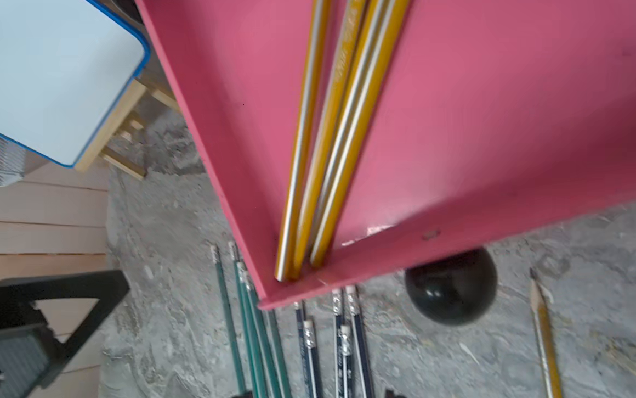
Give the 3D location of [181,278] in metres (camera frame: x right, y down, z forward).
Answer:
(-0.176, 0.096, 0.475)

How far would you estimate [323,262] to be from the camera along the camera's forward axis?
18.2cm

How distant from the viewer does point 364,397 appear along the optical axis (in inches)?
10.40

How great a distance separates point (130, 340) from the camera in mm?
569

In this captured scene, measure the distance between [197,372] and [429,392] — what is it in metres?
0.297

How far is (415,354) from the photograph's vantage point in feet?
0.809

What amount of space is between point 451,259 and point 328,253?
7.1cm

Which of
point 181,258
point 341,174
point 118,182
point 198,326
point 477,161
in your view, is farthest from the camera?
point 118,182

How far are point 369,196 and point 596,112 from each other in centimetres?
8.4

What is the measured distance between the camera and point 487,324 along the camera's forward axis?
21.7cm

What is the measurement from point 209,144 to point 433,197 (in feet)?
0.349

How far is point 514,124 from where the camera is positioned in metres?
0.124

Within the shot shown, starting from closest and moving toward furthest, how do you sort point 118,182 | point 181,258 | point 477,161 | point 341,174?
point 477,161 → point 341,174 → point 181,258 → point 118,182

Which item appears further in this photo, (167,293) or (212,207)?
(167,293)

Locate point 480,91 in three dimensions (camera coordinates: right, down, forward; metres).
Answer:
(0.057, -0.035, 0.129)

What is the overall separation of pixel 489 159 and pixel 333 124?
63 mm

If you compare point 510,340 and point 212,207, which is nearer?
point 510,340

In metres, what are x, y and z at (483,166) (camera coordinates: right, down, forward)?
(0.060, -0.011, 0.133)

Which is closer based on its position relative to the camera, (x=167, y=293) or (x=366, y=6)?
(x=366, y=6)

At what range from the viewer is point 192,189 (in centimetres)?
47.5

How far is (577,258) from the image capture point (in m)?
0.190

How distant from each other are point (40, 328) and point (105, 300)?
9.3 centimetres

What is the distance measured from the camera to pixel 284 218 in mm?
177
